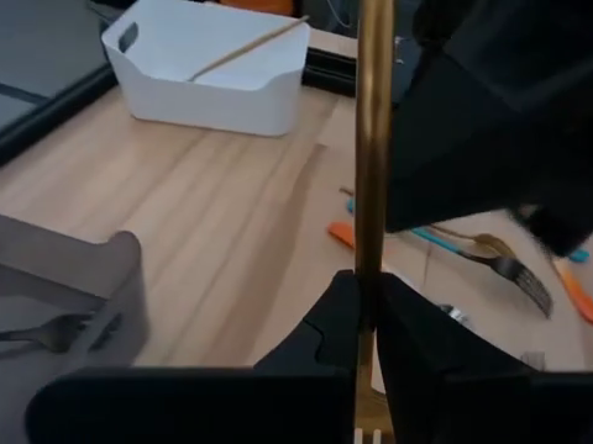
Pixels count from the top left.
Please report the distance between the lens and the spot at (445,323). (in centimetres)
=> Approx. 7 centimetres
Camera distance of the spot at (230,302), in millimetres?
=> Approx. 306 millimetres
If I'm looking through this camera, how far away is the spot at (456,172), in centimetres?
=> Approx. 11 centimetres
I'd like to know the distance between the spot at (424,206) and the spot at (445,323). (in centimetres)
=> Approx. 5 centimetres
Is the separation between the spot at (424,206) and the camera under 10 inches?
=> Yes
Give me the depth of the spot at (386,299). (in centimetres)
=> Approx. 9 centimetres
